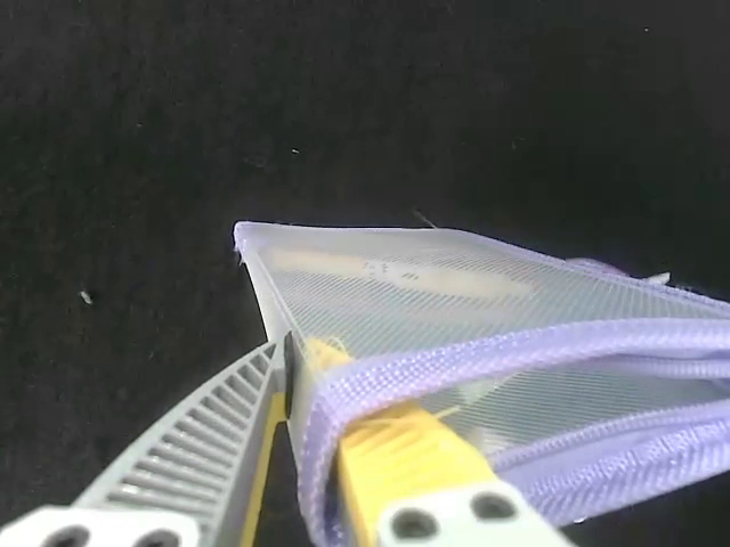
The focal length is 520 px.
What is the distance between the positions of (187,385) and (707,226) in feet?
1.122

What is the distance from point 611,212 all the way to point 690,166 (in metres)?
0.065

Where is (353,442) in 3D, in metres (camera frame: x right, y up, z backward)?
(0.000, -0.033, -0.098)

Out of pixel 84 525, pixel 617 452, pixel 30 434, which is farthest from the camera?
pixel 30 434

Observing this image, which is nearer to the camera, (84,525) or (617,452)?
(84,525)

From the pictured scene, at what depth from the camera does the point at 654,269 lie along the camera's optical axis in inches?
13.15

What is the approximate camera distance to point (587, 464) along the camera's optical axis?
0.466 feet

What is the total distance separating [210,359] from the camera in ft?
0.972

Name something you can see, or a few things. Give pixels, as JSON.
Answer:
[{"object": "translucent mesh pouch", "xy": [456, 309]}]

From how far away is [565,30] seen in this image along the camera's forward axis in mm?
332

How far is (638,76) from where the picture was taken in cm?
33.7

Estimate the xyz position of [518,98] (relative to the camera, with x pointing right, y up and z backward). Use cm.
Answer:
(10.4, 10.5, -32.6)

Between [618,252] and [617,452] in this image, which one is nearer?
[617,452]

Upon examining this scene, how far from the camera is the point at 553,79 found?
1.082ft

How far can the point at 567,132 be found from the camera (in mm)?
329

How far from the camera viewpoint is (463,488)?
7.9 centimetres

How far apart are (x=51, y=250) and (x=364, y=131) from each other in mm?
190

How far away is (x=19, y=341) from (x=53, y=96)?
137 millimetres
